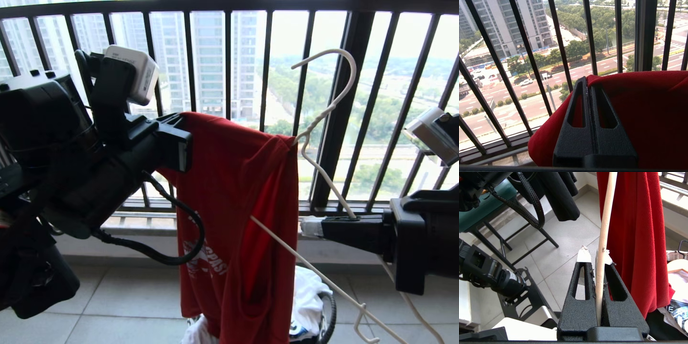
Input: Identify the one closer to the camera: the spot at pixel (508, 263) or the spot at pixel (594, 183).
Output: The spot at pixel (508, 263)
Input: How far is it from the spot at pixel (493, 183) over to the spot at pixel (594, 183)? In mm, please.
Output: Around 1470 mm
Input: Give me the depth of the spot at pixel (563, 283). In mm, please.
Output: Around 1169 mm
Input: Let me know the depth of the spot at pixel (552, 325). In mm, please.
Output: Around 501 mm
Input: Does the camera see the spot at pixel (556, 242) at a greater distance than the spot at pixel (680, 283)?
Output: Yes
